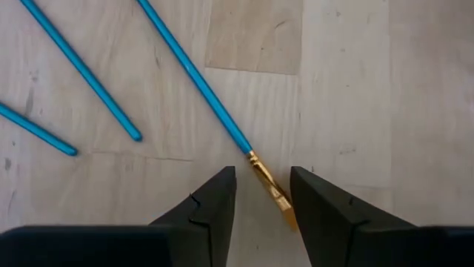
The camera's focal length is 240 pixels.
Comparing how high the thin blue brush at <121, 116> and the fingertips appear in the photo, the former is higher.
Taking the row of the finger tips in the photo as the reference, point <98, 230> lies below it.
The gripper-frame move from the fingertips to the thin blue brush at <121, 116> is 65 mm left, 25 mm up and 11 mm forward.
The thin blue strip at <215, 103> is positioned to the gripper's left.
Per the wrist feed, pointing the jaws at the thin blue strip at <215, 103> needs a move up.
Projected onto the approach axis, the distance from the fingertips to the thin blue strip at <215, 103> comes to 16 mm.
